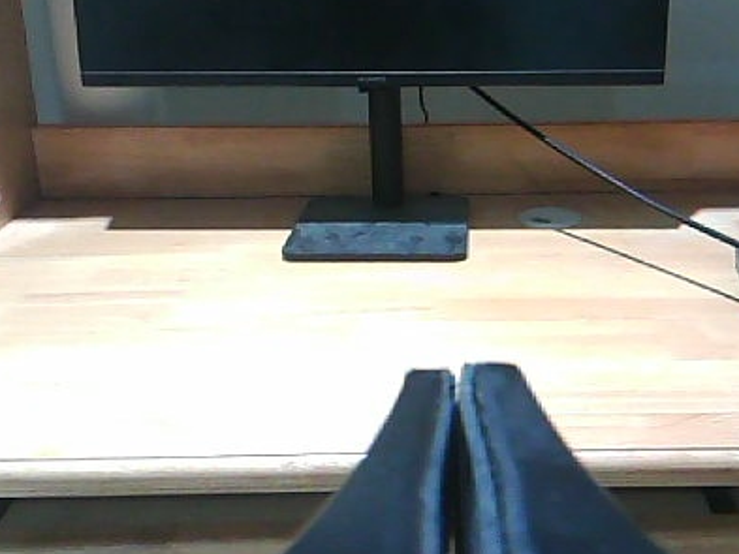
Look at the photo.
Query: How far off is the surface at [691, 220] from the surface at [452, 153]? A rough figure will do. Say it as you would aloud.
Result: twenty-seven centimetres
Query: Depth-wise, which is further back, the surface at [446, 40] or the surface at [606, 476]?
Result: the surface at [446, 40]
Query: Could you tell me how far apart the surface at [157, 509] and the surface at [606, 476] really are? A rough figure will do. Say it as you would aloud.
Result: twenty-eight centimetres
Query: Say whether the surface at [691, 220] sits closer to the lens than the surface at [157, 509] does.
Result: no
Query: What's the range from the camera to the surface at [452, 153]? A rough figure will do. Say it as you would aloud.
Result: one hundred three centimetres
